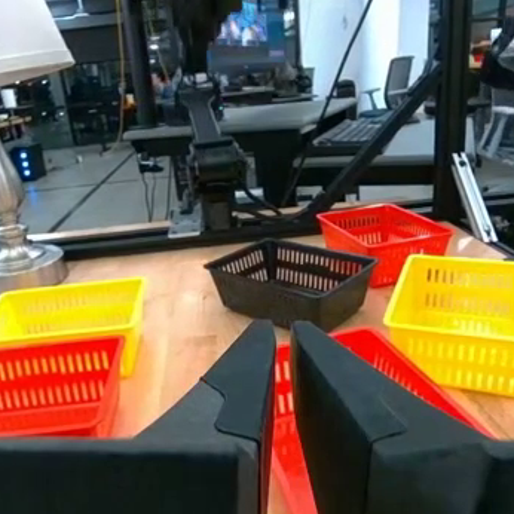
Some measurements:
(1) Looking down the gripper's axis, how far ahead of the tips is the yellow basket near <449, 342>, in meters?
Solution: 0.213 metres.
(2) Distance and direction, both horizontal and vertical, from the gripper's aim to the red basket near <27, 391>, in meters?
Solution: 0.177 metres left / 0.173 metres down.
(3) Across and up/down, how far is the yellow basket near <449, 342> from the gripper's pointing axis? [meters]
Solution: 0.146 metres right / 0.118 metres down.
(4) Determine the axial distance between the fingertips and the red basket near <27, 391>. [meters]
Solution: 0.229 metres.
